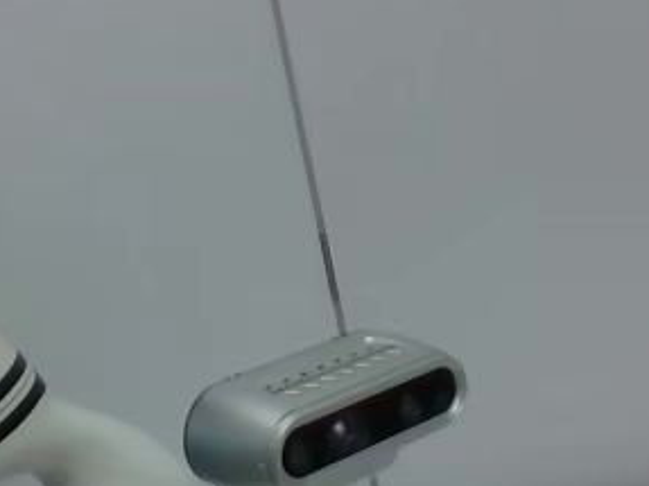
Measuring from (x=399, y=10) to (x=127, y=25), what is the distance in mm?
170

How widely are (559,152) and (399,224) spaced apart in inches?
4.41

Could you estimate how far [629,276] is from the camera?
89.8 cm

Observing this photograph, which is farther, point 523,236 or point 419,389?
point 523,236

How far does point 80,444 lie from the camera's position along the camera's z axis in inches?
23.05

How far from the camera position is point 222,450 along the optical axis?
0.465m

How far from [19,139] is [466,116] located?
28.4cm

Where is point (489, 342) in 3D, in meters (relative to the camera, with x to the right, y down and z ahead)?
(0.108, 0.065, 0.897)

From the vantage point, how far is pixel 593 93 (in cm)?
88.3

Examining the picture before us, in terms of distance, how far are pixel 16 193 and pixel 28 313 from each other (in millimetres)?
78

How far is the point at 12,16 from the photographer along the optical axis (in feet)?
2.786

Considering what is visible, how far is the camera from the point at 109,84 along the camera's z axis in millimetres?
859

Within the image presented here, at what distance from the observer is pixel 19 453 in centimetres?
57.3

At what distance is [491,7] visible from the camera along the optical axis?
34.35 inches

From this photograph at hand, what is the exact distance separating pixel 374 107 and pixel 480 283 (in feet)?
0.439

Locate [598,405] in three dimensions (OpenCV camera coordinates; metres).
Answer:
(0.179, 0.107, 0.906)

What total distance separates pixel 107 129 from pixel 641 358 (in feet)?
1.234

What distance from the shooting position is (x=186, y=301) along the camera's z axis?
88.0 centimetres

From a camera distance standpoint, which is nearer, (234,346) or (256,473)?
(256,473)

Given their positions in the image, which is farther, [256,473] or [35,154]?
[35,154]

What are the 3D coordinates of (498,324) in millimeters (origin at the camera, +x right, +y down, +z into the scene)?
(113, 53, 896)
